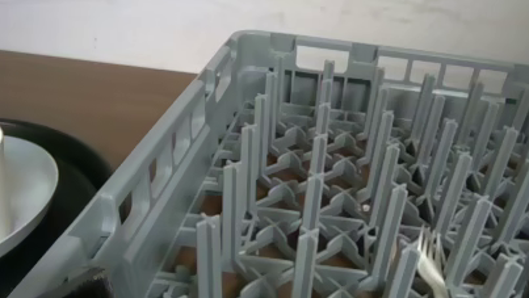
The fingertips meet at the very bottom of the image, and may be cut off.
[request] What's the forward offset of the fork seen at x=429, y=267 from the fingertips along the tool axis, in cm? Roughly is fine. Return JSON.
[reply] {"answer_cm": 17}
[request] Which direction, left or right, aligns the end effector with the fork seen at x=429, y=267? Return JSON.
[reply] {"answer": "right"}
[request] Is the plate seen at x=29, y=163 still farther away than 10 centimeters along the line the tool tip is pointing? Return JSON.
[reply] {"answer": true}
